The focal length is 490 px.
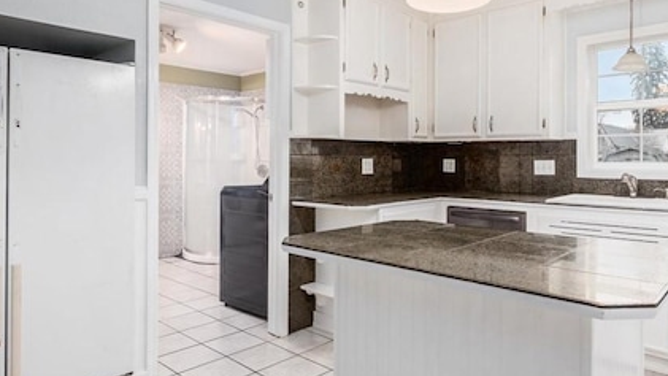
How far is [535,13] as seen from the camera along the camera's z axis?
3.30 metres

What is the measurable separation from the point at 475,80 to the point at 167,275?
11.7 ft

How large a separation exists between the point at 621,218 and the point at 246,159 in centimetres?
424

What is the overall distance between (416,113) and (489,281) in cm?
277

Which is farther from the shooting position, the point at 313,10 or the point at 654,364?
the point at 313,10

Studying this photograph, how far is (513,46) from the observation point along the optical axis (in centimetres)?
342

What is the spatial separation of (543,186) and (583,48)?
1027mm

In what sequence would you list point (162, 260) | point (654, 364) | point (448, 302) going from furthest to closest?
point (162, 260), point (654, 364), point (448, 302)

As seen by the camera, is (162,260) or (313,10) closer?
(313,10)

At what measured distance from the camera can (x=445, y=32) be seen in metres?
3.81

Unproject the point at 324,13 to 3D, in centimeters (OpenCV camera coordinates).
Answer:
(-6, -117, 330)

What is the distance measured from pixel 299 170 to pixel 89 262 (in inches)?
55.8

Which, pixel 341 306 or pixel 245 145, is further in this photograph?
pixel 245 145

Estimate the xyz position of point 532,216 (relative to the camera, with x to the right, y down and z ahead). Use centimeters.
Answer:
(125, 18, 301)

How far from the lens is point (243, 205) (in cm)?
385

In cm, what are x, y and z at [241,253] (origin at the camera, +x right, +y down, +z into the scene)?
(-69, 49, 387)

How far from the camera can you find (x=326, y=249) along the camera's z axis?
163 centimetres

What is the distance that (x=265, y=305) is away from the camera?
3687 millimetres

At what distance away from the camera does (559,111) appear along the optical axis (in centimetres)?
337

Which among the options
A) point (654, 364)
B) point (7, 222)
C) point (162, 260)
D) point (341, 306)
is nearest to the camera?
point (341, 306)

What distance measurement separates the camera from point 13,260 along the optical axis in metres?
2.19

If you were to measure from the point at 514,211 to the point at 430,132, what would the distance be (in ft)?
3.56

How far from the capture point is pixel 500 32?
11.4ft
